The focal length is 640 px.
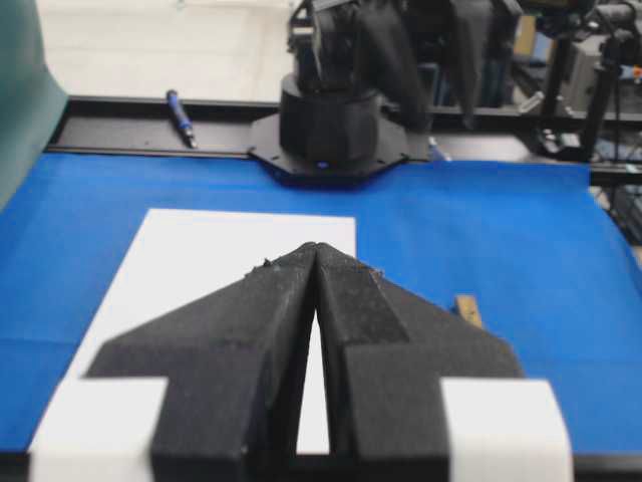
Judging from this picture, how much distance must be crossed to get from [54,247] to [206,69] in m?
2.617

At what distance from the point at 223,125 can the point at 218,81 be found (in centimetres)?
216.5

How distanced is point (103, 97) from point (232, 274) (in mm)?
496

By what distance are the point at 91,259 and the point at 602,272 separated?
1.650 feet

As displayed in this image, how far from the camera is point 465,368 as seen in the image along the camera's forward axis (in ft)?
0.199

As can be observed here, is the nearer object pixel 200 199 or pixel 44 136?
pixel 200 199

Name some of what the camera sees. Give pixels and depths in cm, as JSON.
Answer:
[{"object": "white board", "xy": [202, 252], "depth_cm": 63.3}, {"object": "hammer handle", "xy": [466, 308], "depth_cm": 14.6}]

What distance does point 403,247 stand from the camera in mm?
656

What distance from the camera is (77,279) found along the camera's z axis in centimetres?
59.4

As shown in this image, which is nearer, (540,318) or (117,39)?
(540,318)

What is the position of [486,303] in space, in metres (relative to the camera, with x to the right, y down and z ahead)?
(0.036, 0.014, 0.131)

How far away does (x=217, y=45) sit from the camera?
3410 mm

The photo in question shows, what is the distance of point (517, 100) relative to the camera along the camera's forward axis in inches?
122.49

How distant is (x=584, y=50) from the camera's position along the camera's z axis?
2.787 m

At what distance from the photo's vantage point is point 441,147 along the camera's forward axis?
2.860 feet

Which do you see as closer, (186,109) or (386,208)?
(386,208)

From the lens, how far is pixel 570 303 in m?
0.113

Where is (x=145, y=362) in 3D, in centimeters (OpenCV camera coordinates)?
(-1.6, 1.2, 6.3)
